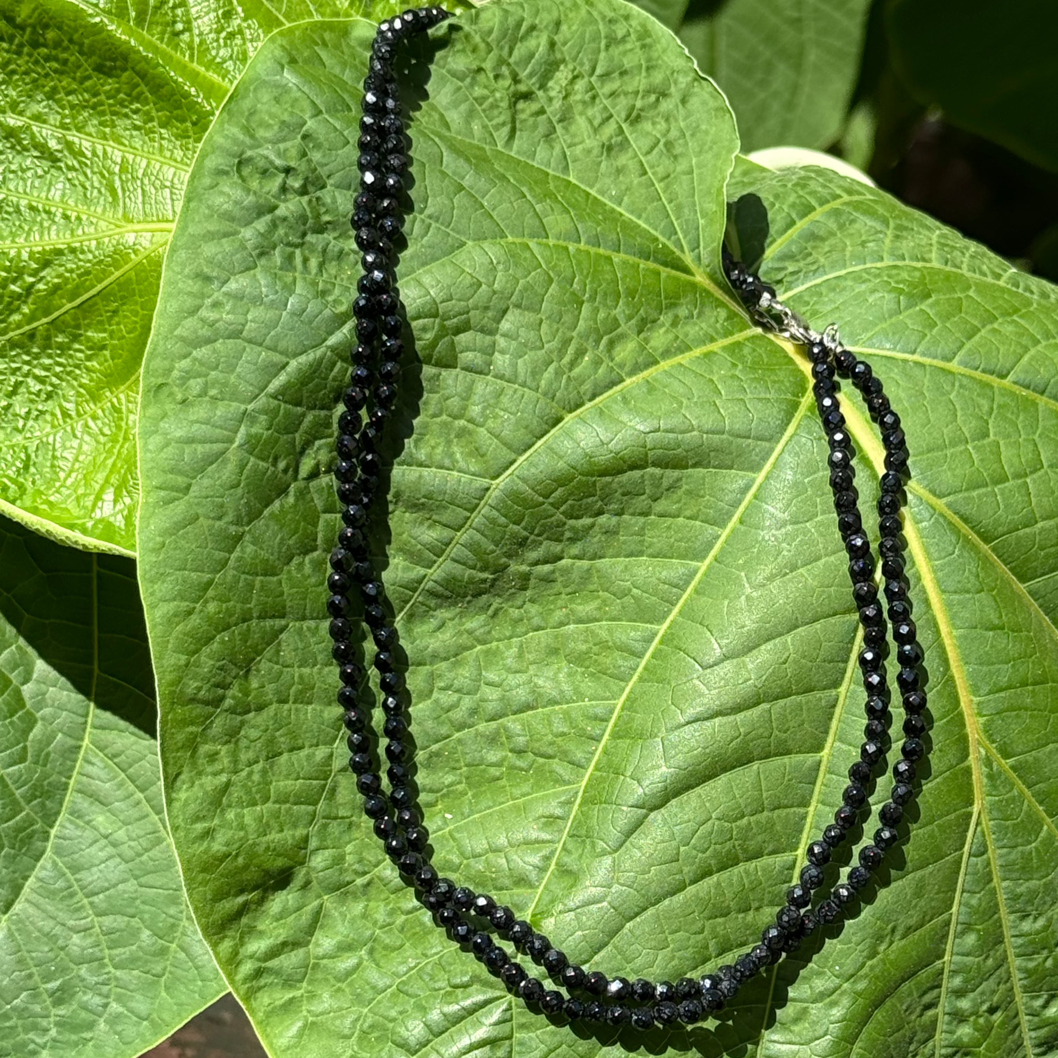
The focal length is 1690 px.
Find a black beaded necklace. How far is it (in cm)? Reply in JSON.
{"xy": [379, 622], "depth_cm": 33.2}
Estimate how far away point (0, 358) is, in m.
0.370
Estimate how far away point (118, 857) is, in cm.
40.0
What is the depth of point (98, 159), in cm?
38.2
